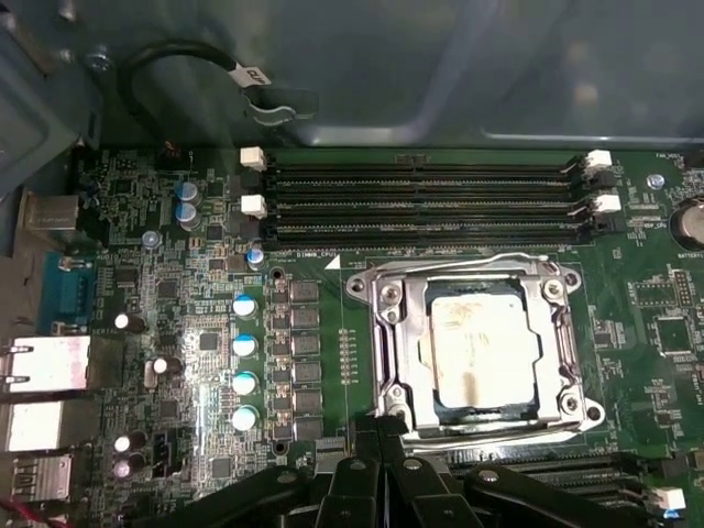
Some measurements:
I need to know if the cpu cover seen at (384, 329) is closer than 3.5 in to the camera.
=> no
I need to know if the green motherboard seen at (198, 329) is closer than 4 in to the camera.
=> no
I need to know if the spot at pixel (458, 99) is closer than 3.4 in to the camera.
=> no
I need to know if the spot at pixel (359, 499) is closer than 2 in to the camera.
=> no
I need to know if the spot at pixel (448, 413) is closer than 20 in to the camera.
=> yes
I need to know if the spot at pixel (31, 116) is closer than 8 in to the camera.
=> yes
